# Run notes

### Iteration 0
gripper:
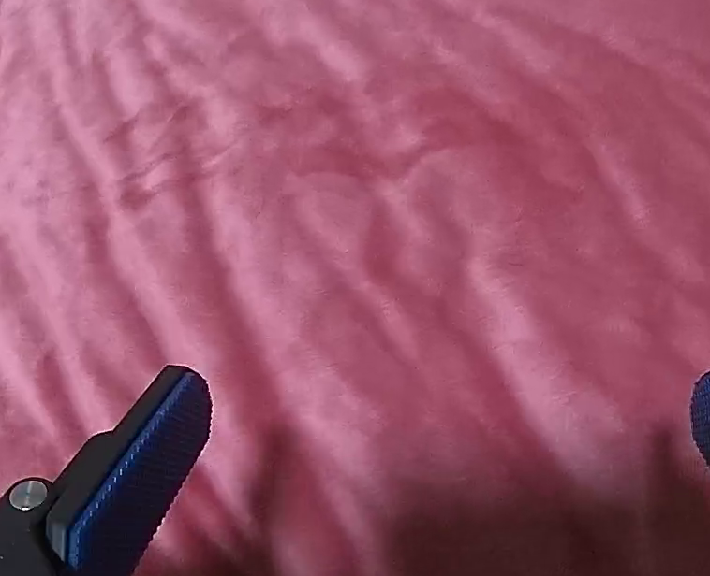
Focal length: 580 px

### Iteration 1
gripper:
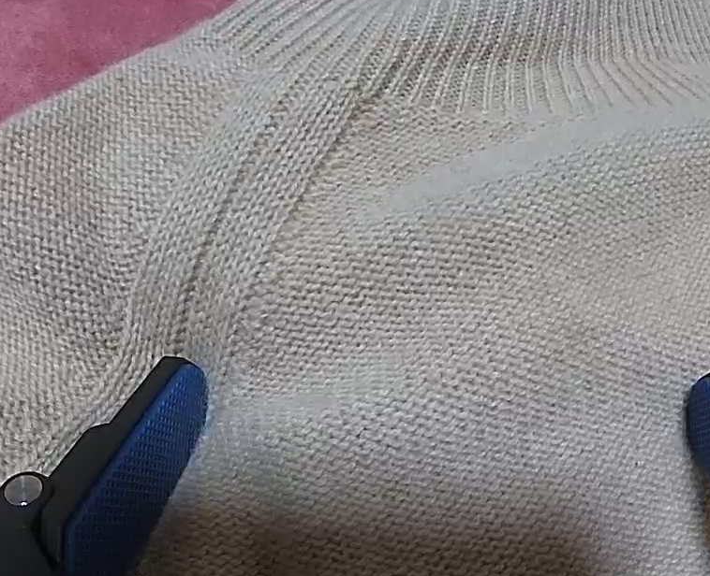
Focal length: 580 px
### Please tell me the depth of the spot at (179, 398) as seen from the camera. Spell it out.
Four inches

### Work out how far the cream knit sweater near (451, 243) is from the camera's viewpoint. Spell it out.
Five inches

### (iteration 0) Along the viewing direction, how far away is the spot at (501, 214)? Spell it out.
Seven inches

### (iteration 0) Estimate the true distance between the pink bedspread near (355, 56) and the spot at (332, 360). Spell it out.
Five inches

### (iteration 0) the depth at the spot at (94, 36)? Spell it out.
Eleven inches

